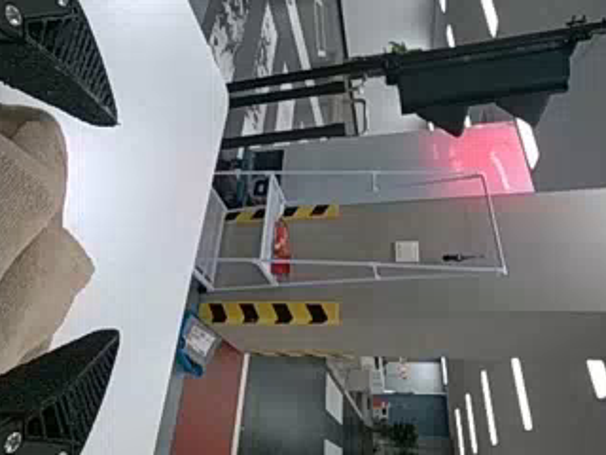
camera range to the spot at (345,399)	27 feet.
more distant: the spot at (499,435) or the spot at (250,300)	The spot at (499,435).
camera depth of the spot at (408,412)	43 feet.
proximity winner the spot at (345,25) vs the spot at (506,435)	The spot at (506,435).
